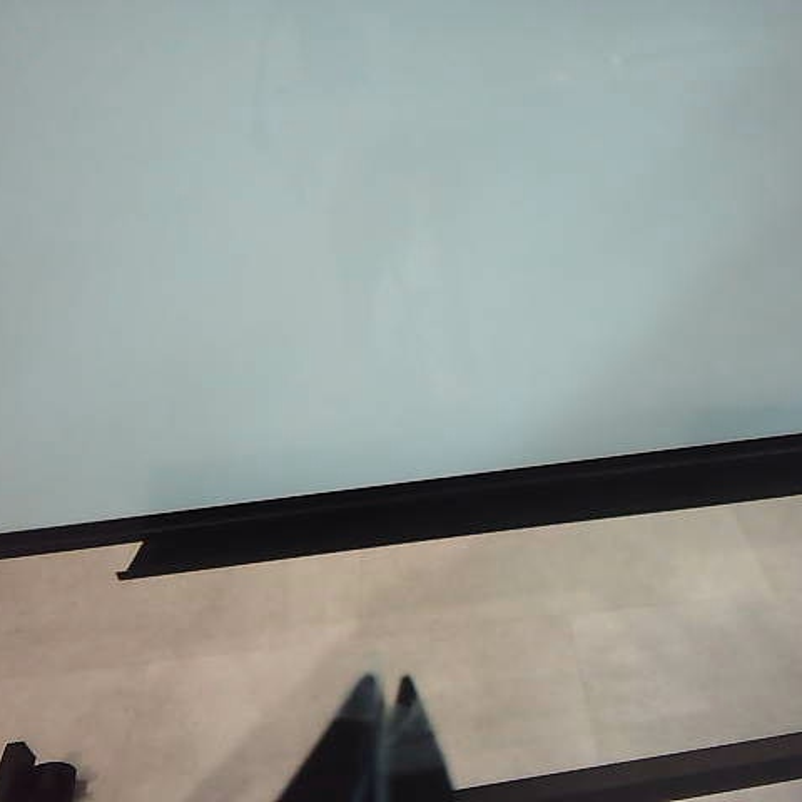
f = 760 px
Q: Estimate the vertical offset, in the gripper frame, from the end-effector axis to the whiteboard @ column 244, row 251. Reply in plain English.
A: You'd move 0.062 meters down.
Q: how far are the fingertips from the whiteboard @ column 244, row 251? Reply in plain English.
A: I estimate 0.402 meters.
